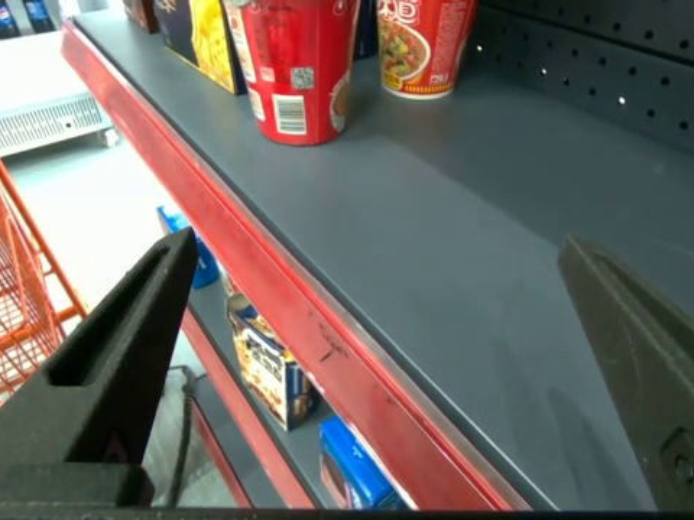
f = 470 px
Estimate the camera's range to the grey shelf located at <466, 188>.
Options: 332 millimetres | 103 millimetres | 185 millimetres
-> 332 millimetres
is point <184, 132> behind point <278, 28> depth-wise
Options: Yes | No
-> Yes
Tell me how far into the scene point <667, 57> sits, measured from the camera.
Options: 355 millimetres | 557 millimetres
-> 355 millimetres
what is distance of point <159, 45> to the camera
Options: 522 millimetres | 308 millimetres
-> 522 millimetres
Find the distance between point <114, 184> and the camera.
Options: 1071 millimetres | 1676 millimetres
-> 1676 millimetres
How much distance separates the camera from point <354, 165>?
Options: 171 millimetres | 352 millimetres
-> 352 millimetres
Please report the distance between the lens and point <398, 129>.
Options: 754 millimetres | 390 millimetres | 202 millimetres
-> 390 millimetres
